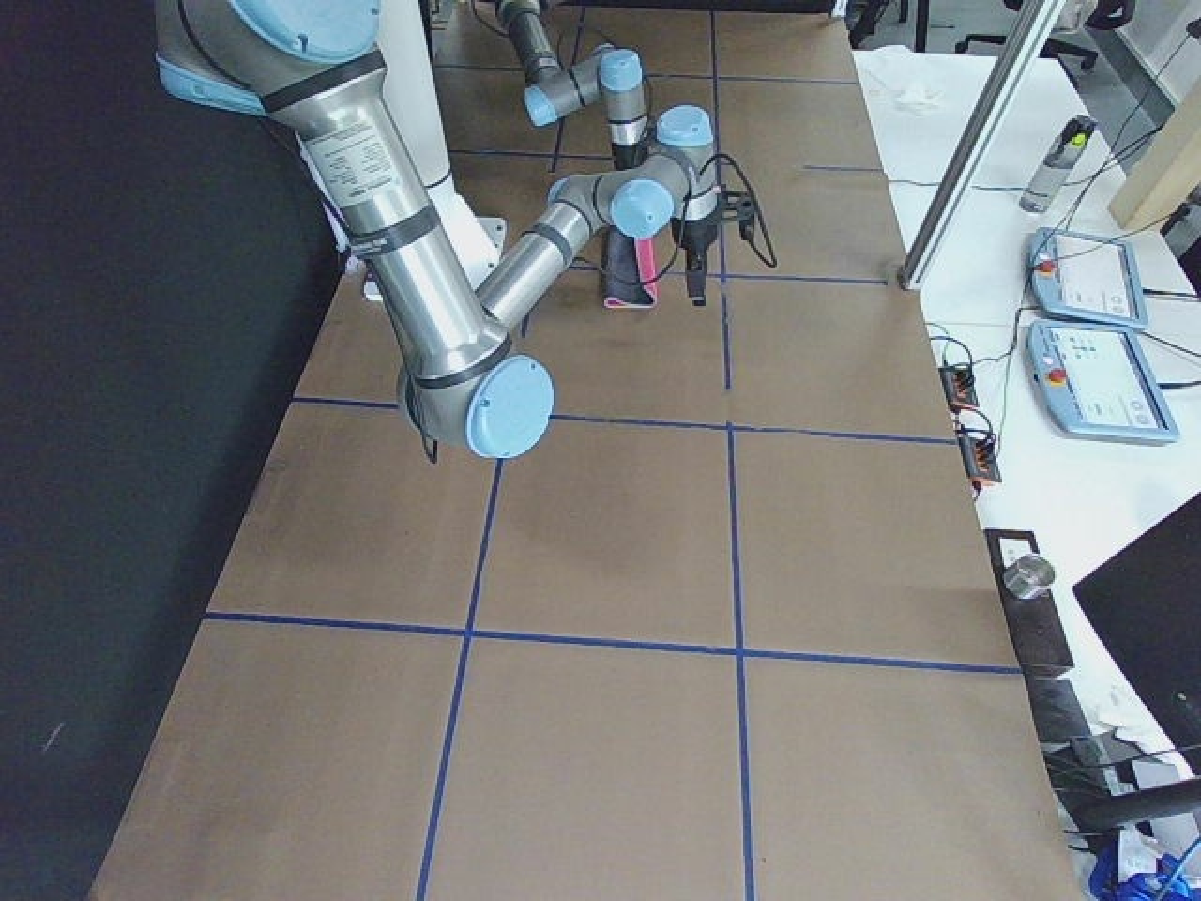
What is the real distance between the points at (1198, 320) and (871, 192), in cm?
76.6
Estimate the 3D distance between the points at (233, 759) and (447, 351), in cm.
64.6
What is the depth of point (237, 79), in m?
0.630
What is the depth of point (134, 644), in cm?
102.9
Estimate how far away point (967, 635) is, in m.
1.022
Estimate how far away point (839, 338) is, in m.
1.365
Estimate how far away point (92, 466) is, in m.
0.891
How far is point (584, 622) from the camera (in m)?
1.032
